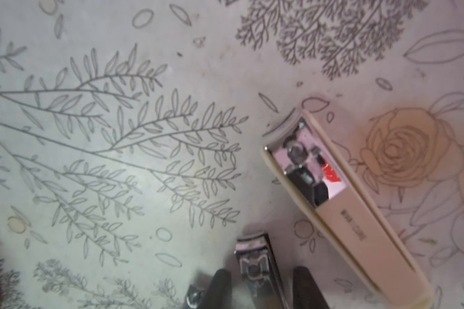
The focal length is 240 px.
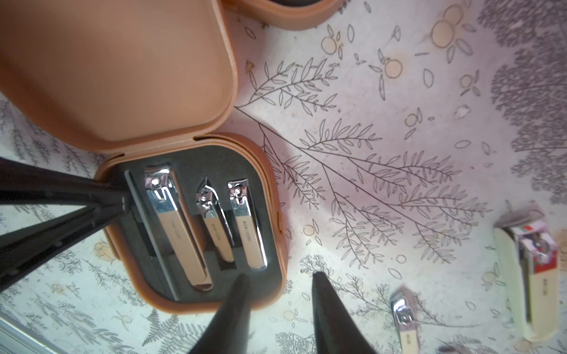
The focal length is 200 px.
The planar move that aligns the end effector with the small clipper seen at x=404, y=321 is 8.1 cm to the right and 5.0 cm down.
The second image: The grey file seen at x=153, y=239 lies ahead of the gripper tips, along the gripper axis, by 3.4 cm.
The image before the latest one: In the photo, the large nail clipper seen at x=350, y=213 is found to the right of the gripper.
